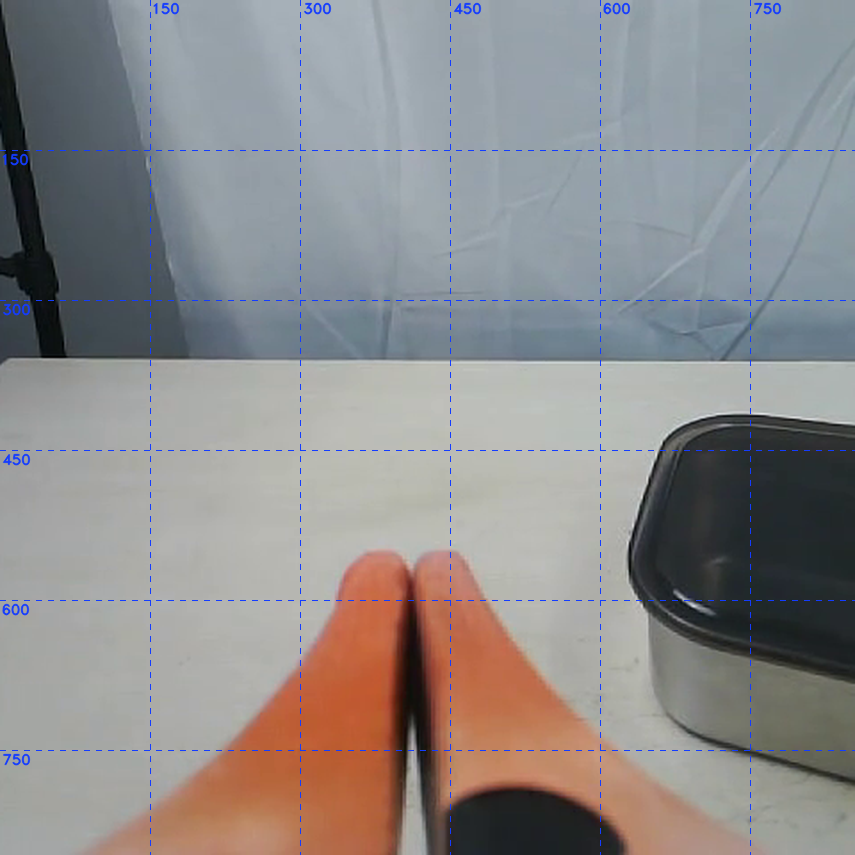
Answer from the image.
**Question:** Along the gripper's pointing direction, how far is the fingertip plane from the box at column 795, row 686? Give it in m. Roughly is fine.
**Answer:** 0.16

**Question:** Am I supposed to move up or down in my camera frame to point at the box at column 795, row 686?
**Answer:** down

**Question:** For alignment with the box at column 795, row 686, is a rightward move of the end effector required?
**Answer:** yes

